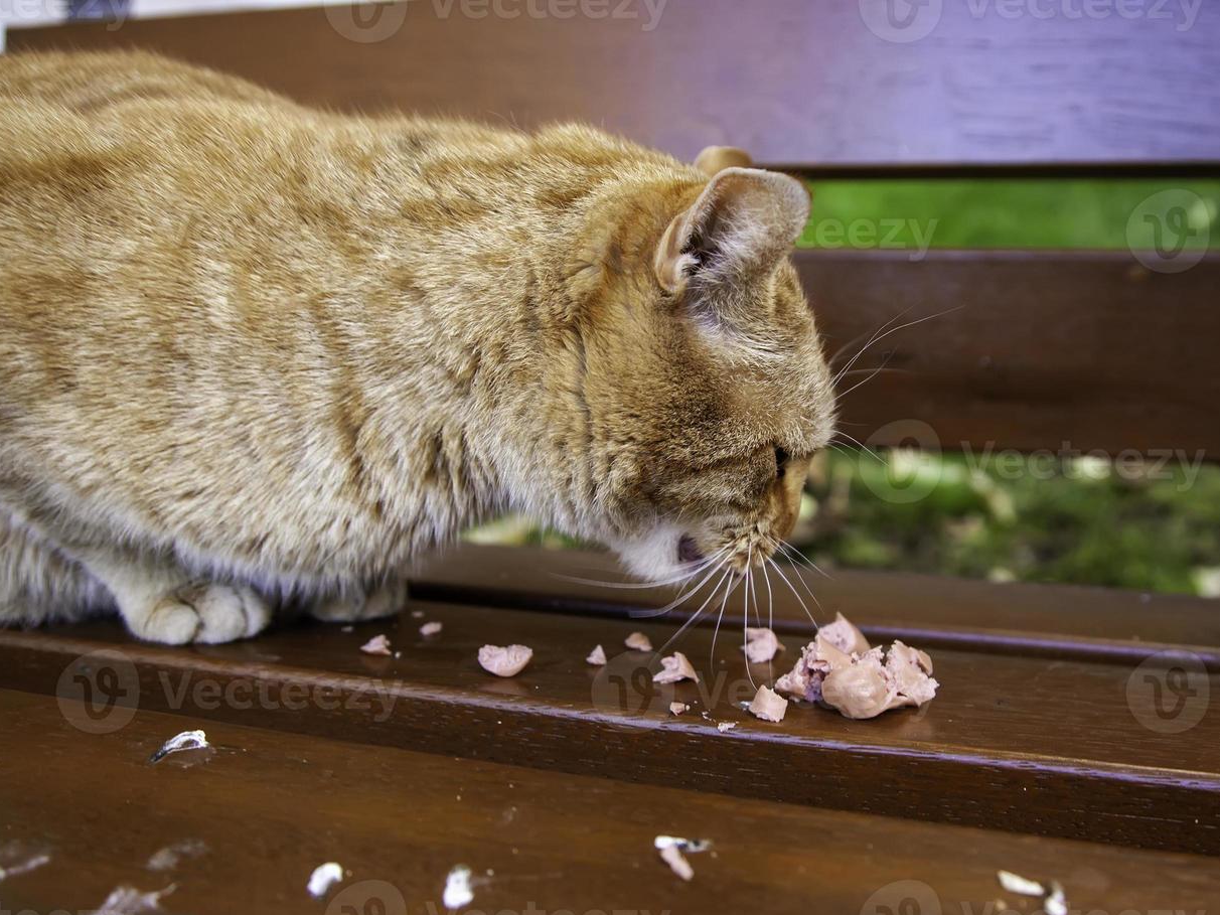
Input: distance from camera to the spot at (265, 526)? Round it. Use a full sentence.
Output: The estimated depth of the spot at (265, 526) from the camera is 18 in.
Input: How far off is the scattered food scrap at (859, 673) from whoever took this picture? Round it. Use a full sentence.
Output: Seen from the camera, the scattered food scrap at (859, 673) lies at a depth of 17 in.
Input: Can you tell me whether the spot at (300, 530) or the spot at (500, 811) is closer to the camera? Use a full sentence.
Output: In this photo, of the spot at (300, 530) and the spot at (500, 811), the one closer to the camera is the spot at (500, 811).
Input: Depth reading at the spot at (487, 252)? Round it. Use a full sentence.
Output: Looking through the camera, the spot at (487, 252) is about 18 in away.
